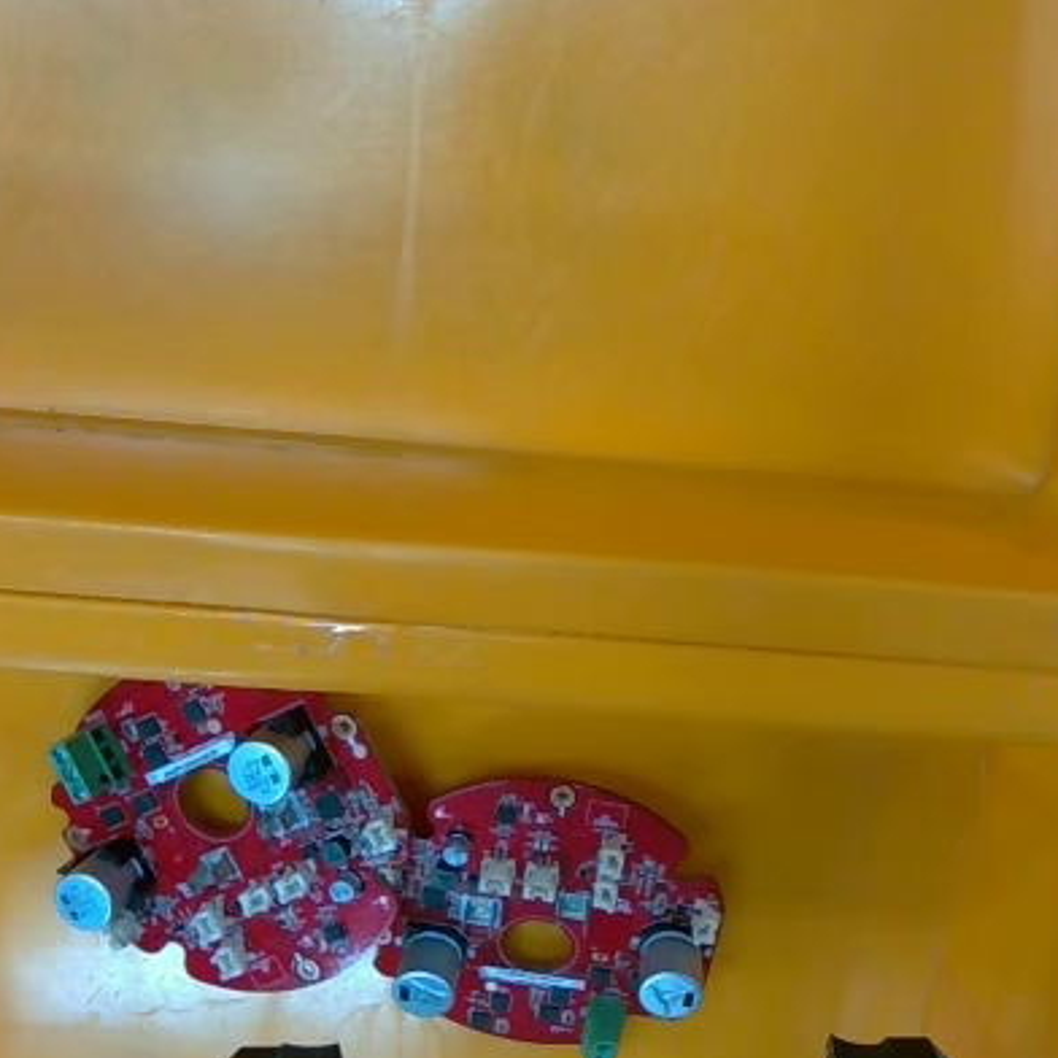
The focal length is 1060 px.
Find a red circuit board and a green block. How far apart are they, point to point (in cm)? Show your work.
Red circuit board: pixel (314, 881), depth ≈ 26.7 cm
Green block: pixel (603, 1029), depth ≈ 28.4 cm
Gap across the image ≈ 8.6 cm
Depth gap = 28.4 - 26.7 = 1.7 cm
Straight-line distance = √(gap across the image² + depth gap²) = √(8.6² + 1.7²) = 8.8 cm
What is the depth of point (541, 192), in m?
0.23
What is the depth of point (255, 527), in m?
0.19
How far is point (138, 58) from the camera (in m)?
0.22
